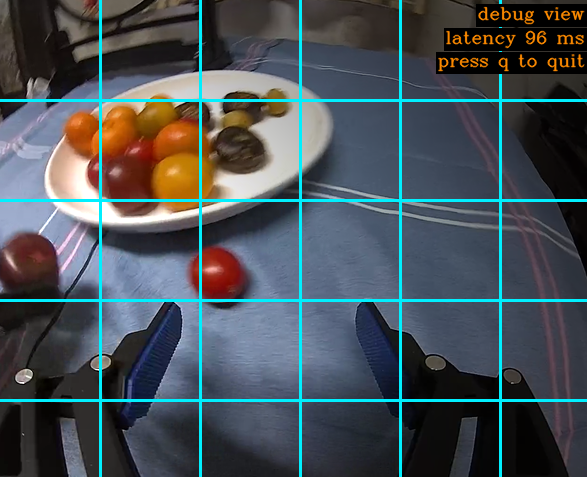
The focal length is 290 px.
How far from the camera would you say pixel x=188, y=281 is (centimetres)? 15.8 cm
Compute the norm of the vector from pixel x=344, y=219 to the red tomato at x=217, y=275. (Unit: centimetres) 9.7 cm
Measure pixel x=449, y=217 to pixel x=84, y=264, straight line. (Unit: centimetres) 26.2 cm
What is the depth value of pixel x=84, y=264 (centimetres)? 16.0 cm
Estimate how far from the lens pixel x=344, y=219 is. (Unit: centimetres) 19.5 cm
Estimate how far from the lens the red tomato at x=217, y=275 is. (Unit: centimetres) 13.7 cm
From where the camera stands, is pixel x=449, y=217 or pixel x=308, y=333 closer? Pixel x=308, y=333
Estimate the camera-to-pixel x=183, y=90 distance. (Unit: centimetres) 29.6 cm
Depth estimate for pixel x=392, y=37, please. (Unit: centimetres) 81.2 cm
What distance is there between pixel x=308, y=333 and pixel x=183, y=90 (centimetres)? 30.4 cm
